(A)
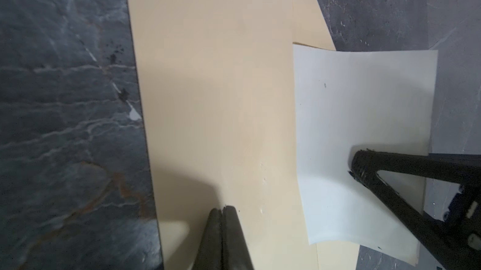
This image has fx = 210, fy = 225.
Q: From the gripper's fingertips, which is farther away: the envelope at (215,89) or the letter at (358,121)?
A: the letter
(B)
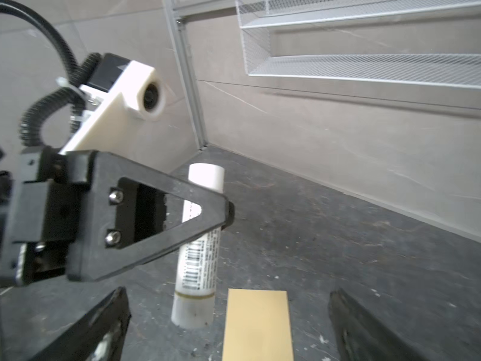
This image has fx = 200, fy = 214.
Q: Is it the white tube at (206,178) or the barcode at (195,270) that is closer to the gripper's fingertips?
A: the barcode
